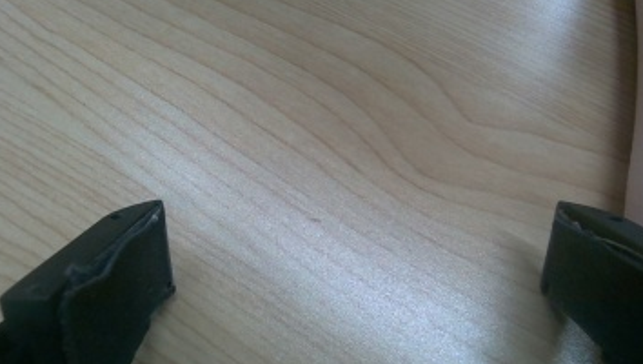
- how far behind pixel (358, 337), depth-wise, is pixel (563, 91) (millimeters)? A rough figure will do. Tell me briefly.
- Looks like 33 millimetres.
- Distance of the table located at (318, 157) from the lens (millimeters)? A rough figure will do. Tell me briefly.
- It's about 128 millimetres away.
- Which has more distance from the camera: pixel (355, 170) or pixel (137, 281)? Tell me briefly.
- That's pixel (355, 170).
